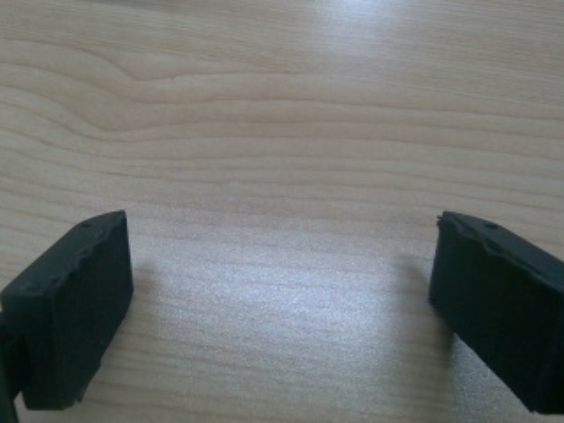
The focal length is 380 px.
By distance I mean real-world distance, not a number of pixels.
| Euclidean pixel (522, 395)–pixel (164, 200) | 0.096 meters |
| pixel (96, 170) z-depth | 0.117 meters |
| pixel (379, 402) distance to camera | 0.093 meters |
| pixel (224, 30) distance from lens | 0.153 meters |
| lens-to-pixel (175, 399) distance | 0.089 meters |
